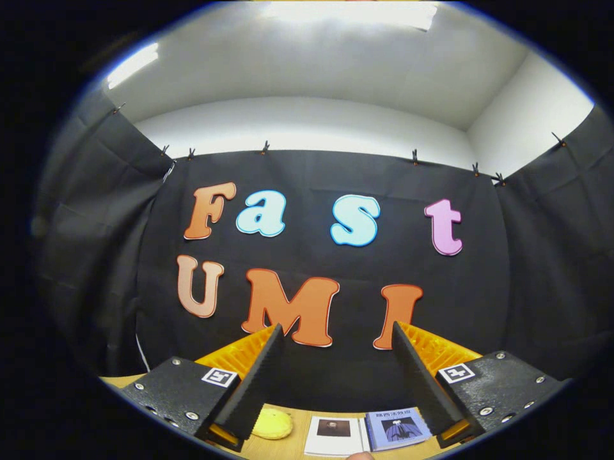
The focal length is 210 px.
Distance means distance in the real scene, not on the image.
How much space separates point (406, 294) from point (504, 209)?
0.79 meters

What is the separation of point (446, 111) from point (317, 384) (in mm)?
3093

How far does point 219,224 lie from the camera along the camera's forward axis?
3.121 feet

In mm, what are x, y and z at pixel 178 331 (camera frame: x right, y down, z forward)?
(-660, 549, 767)

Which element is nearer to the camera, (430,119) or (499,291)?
(499,291)

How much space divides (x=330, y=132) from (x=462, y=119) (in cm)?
177.4

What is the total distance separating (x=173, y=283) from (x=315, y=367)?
31.50 inches

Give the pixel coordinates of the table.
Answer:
(287, 444)

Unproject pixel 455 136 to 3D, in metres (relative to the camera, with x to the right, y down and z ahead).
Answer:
(1.766, -1.382, 1.862)

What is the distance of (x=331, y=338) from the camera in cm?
66.2

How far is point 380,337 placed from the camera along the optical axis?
63.4 cm

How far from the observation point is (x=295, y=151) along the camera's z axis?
1.06m

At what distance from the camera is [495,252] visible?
0.67m

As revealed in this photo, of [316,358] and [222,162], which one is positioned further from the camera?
[222,162]

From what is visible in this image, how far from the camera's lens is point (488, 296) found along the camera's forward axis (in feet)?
1.95

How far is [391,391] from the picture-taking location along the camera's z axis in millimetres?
528

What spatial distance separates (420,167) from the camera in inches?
35.90

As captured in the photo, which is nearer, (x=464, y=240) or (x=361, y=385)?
(x=361, y=385)
